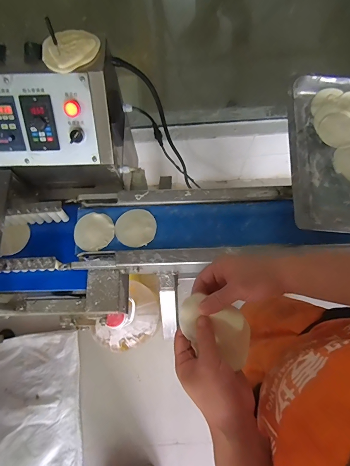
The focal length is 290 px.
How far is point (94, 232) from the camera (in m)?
0.620
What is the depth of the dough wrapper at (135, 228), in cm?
62.4
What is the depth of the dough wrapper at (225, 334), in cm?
38.7
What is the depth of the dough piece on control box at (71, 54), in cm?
51.4
